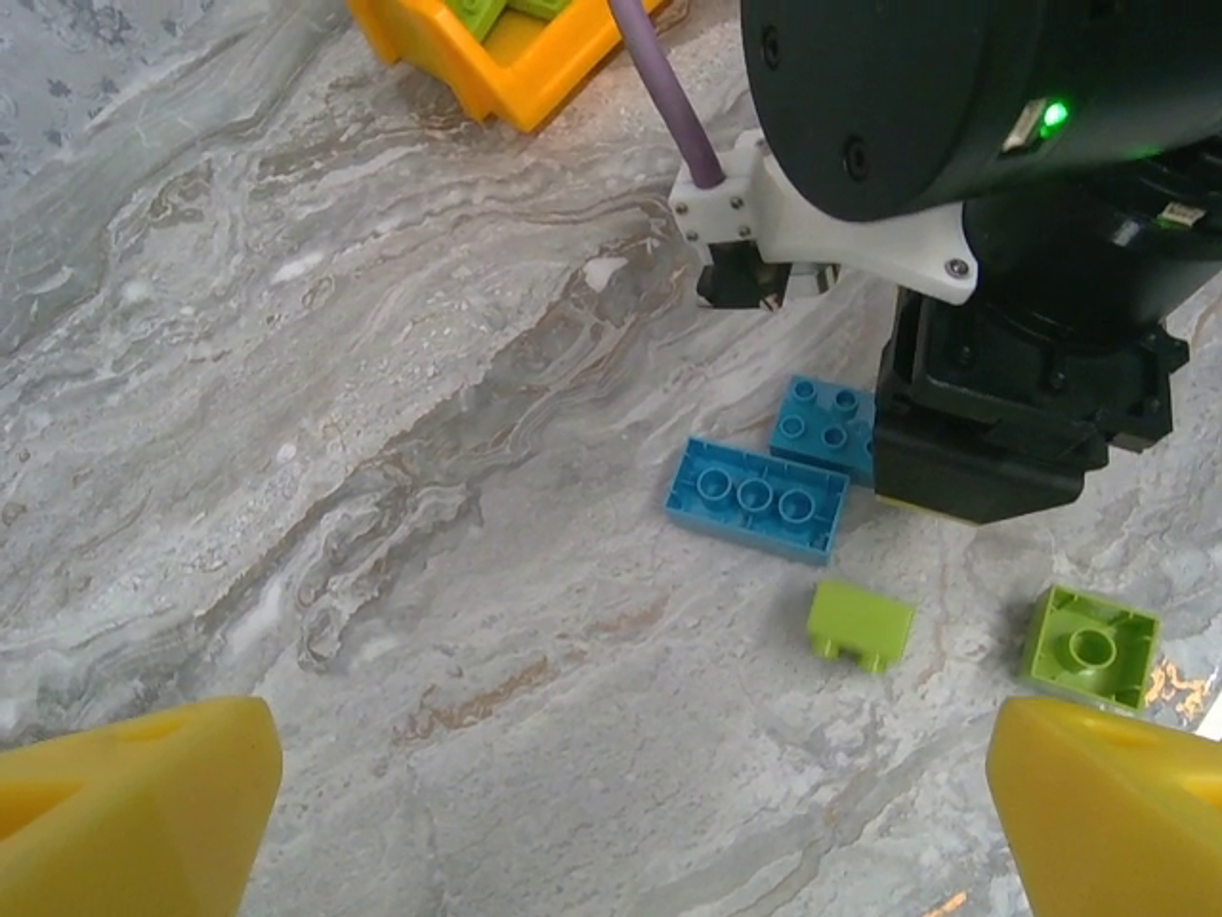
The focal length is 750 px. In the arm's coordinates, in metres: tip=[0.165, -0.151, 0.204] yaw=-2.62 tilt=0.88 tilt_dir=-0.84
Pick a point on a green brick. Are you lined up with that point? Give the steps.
Green brick: at (1093, 644)
Going straight down, the gripper lands at: (766, 766)
Error right in the image ≈ 0.108 m
Error up in the image ≈ 0.035 m
Image right, in the arm's axes = (cos(yaw), sin(yaw)) = (cos(-2.62), sin(-2.62)) = (-0.867, -0.498)
Image up, in the arm's axes = (-sin(yaw), cos(yaw)) = (0.498, -0.867)
Move = error right × image right + error up × image up = 0.108 × (-0.867, -0.498) + 0.035 × (0.498, -0.867) = (-0.076, -0.084) m
Goal = tip + move = (0.165, -0.151) + (-0.076, -0.084) = (0.089, -0.235) m
Length of the move = √((-0.076)² + (-0.084)²) = 0.113 m
Lined up (within 0.02 m)? 0.113 ≥ 0.02, so no
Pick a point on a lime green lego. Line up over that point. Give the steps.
Lime green lego: at (850, 619)
Going straight down, the gripper lands at: (766, 766)
Error right in the image ≈ 0.034 m
Error up in the image ≈ 0.046 m
Image right, in the arm's axes = (cos(yaw), sin(yaw)) = (cos(-2.62), sin(-2.62)) = (-0.867, -0.498)
Image up, in the arm's axes = (-sin(yaw), cos(yaw)) = (0.498, -0.867)
Move = error right × image right + error up × image up = 0.034 × (-0.867, -0.498) + 0.046 × (0.498, -0.867) = (-0.007, -0.057) m
Goal = tip + move = (0.165, -0.151) + (-0.007, -0.057) = (0.158, -0.208) m
Length of the move = √((-0.007)² + (-0.057)²) = 0.057 m
Lined up to begin with (within 0.02 m)? 0.057 ≥ 0.02, so no
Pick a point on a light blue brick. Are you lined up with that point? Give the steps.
Light blue brick: at (757, 501)
Going straight down, the gripper lands at: (766, 766)
Error right in the image ≈ 0.004 m
Error up in the image ≈ 0.092 m
Image right, in the arm's axes = (cos(yaw), sin(yaw)) = (cos(-2.62), sin(-2.62)) = (-0.867, -0.498)
Image up, in the arm's axes = (-sin(yaw), cos(yaw)) = (0.498, -0.867)
Move = error right × image right + error up × image up = 0.004 × (-0.867, -0.498) + 0.092 × (0.498, -0.867) = (0.042, -0.082) m
Goal = tip + move = (0.165, -0.151) + (0.042, -0.082) = (0.207, -0.233) m
Length of the move = √(0.042² + (-0.082)²) = 0.092 m
Lined up (within 0.02 m)? 0.092 ≥ 0.02, so no
